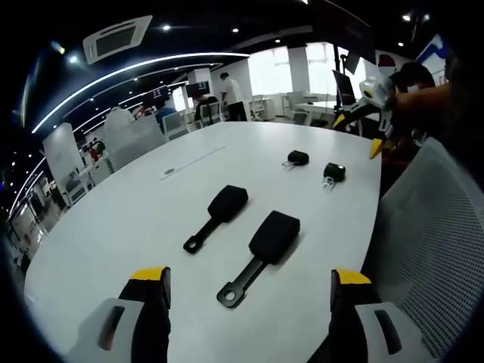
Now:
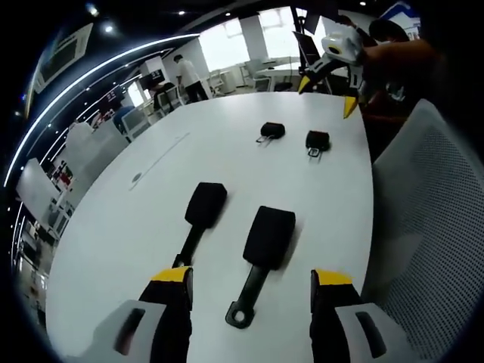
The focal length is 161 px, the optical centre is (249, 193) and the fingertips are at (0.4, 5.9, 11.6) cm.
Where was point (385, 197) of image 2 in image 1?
[385, 226]
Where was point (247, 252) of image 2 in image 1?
[252, 243]
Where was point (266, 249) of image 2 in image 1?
[269, 245]
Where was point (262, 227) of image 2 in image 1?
[270, 226]
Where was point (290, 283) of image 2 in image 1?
[283, 278]
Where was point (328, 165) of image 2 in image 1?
[340, 194]
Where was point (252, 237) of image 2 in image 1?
[260, 233]
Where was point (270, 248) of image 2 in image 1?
[272, 245]
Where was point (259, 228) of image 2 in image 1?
[267, 227]
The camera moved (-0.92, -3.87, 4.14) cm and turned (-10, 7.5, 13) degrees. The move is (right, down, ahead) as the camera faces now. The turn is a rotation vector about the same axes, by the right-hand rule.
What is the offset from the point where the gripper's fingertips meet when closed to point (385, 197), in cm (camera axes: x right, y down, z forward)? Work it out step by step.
In image 1: (385, 226)
Lens distortion: too large to triangulate
Depth ≈ 20.3 cm
Right of the camera ≈ 23.4 cm
Down from the camera ≈ 0.6 cm
From the fingertips = (right, down, depth) − fingertips = (23.4, 0.6, 20.3) − (0.4, 5.9, 11.6) = (23.0, -5.3, 8.7) cm
Between the fingers? no
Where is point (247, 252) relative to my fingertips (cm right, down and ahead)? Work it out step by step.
In image 1: (252, 243)
Lens distortion: small
Corrected for the turn = (252, 243) rotated by (10, -7.5, -13) degrees = (239, 214)
Shift in y = 214 − 252 = -38 px
Pixels from centre = 214 − 193 = 21 px
Depth = (focal length × move down − pixels from centre × move ahead) ÷ shift = (161 × (-3.87) − 21 × 4.14) ÷ (-38) = (-623.07 − 86.94) ÷ (-38) = -710.01 ÷ (-38) = 18.7 cm
Right of the camera ≈ -0.2 cm
Down from the camera ≈ 7.2 cm
From the fingertips = (right, down, depth) − fingertips = (-0.2, 7.2, 18.7) − (0.4, 5.9, 11.6) = (-0.6, 1.3, 7.1) cm
Between the fingers? no
